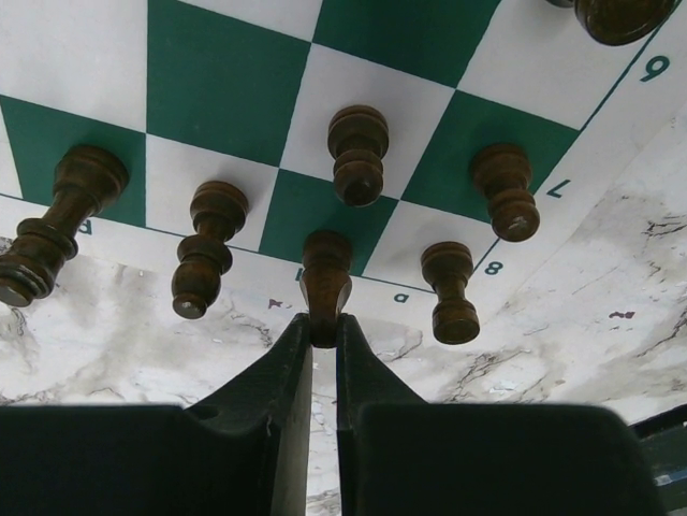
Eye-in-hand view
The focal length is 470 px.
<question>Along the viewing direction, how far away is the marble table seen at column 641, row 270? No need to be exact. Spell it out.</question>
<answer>Six inches</answer>
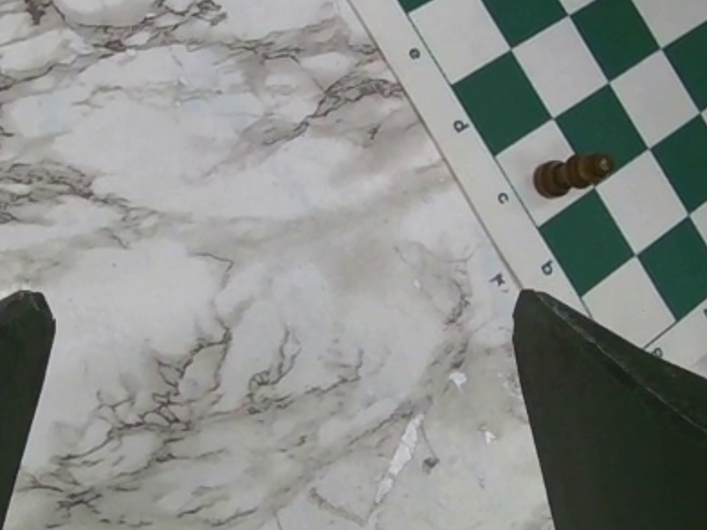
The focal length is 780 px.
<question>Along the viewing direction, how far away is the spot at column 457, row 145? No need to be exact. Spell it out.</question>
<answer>Fourteen inches</answer>
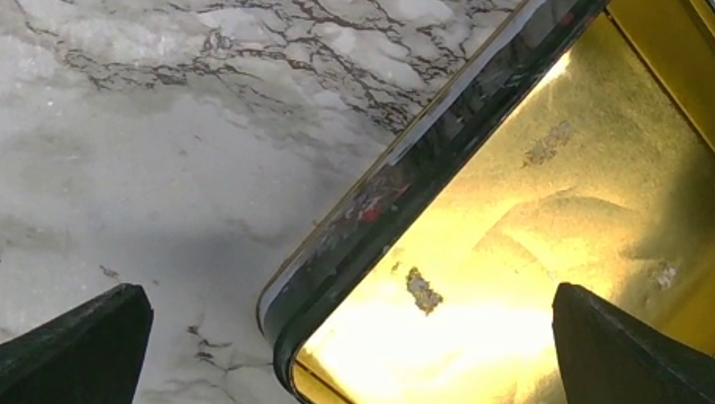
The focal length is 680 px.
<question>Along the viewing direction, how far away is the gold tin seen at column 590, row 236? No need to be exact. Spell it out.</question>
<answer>Ten inches</answer>
